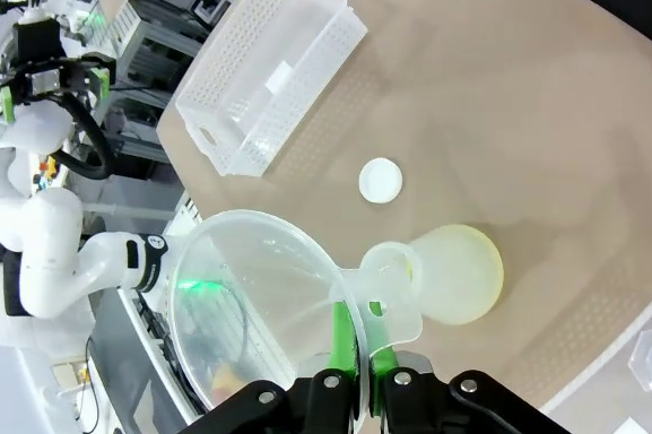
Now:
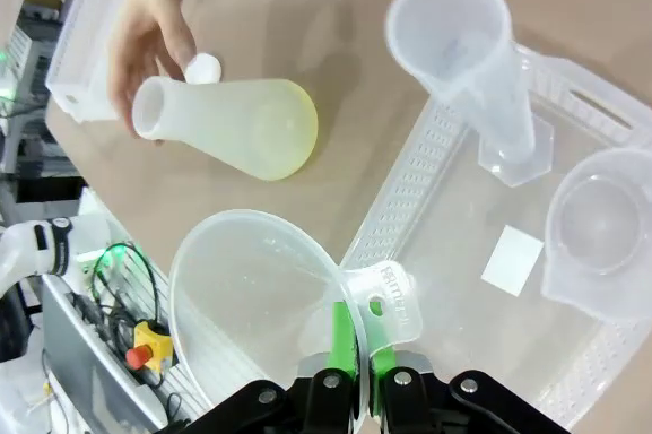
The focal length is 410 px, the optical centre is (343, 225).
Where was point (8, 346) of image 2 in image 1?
hidden
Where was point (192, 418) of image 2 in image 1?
out of view
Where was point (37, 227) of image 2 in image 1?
[130, 243]
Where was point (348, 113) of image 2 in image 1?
[530, 283]
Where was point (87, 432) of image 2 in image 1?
[118, 429]
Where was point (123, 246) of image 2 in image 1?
[220, 285]
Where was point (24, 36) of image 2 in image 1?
[133, 13]
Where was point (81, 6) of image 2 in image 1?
[232, 31]
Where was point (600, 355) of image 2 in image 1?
out of view
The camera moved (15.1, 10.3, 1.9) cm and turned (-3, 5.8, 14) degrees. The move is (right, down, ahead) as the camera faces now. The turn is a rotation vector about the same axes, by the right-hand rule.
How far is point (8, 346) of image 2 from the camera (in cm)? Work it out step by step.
In image 1: hidden, so can't triangulate
Estimated depth ≈ 189.0 cm
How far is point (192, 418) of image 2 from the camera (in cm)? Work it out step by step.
In image 1: out of view, so can't triangulate
Estimated depth ≈ 73.4 cm
